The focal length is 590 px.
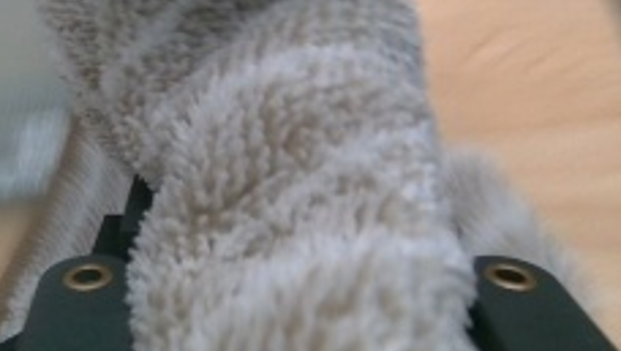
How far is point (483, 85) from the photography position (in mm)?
185

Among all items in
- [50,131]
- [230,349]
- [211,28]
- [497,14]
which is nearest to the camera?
[230,349]

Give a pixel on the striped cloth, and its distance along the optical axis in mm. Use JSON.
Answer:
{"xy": [281, 164], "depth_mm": 74}

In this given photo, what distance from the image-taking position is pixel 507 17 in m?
0.204

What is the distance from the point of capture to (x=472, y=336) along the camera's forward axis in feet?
0.246

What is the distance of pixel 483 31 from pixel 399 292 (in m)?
0.152

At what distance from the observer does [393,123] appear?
0.076 metres

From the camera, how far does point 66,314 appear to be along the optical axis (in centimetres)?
6.8

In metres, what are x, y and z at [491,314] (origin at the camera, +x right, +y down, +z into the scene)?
(0.021, 0.016, 0.075)

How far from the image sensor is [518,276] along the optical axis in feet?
0.278

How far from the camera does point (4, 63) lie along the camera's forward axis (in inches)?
6.47

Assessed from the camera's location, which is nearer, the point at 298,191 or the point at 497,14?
the point at 298,191

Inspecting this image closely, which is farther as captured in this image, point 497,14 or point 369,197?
point 497,14

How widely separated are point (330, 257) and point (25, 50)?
14.3 cm

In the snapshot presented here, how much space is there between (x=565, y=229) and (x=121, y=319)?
0.414 ft

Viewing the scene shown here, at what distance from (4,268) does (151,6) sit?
0.264 feet

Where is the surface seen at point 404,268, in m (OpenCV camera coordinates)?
(0.010, 0.010, 0.067)

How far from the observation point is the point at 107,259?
7.9 centimetres
